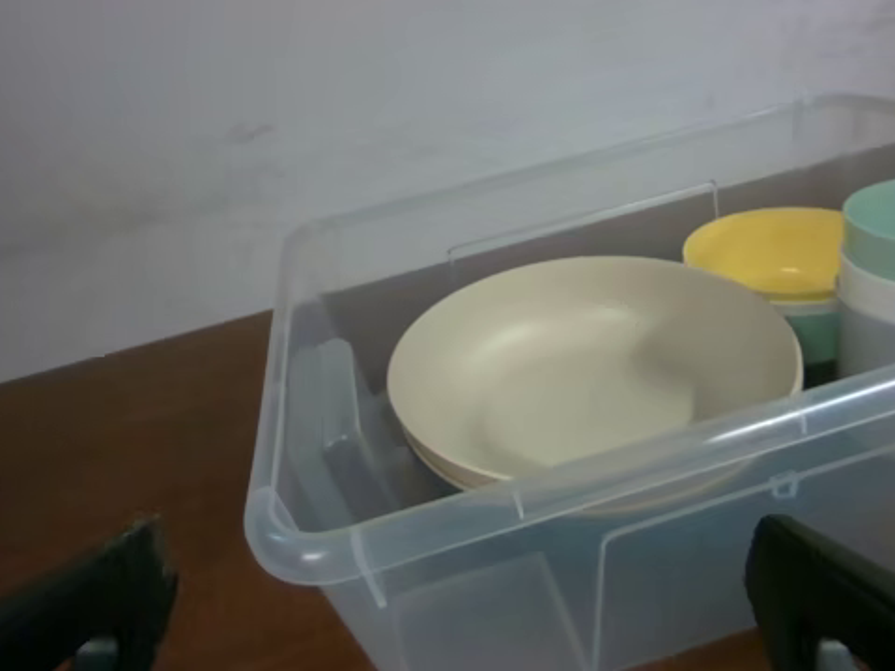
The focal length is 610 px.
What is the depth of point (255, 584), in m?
0.318
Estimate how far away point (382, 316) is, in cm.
41.3
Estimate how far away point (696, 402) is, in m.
0.329
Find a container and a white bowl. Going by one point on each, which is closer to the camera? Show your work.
Container: pixel (483, 578), depth ≈ 17.4 cm
White bowl: pixel (585, 352), depth ≈ 38.4 cm
Comparison: 17.4 < 38.4
Answer: container
